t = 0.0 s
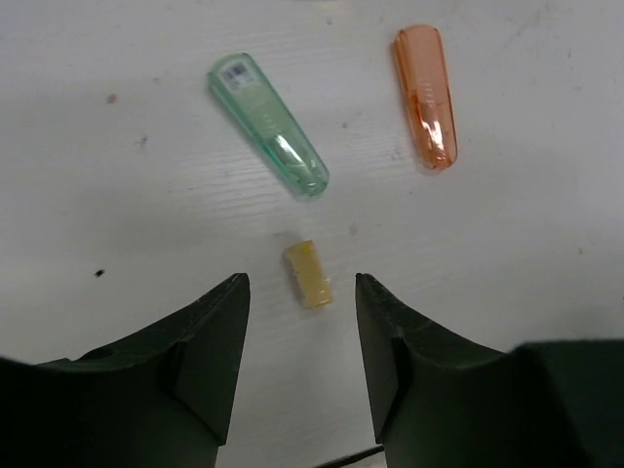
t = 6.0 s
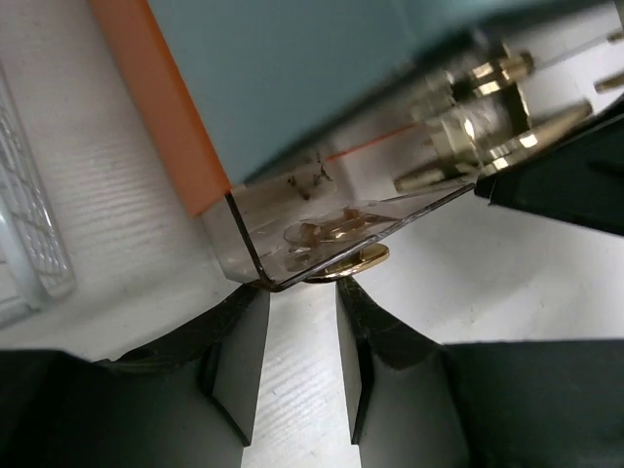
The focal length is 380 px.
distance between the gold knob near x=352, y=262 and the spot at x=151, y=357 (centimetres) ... 8.0
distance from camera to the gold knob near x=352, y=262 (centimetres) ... 13.6
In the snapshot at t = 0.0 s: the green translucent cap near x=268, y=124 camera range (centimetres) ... 19.7
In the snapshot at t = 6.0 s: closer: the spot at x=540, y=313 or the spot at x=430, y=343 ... spot at x=430, y=343
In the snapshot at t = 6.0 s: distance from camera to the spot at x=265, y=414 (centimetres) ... 16.8
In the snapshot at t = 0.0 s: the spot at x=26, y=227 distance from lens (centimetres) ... 18.1
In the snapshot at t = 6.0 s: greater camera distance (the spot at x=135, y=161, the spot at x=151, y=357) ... spot at x=135, y=161
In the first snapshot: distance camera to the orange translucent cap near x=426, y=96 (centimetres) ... 21.6
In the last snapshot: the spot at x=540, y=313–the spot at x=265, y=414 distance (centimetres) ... 18.8
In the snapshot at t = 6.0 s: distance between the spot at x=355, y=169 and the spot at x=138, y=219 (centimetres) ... 10.4
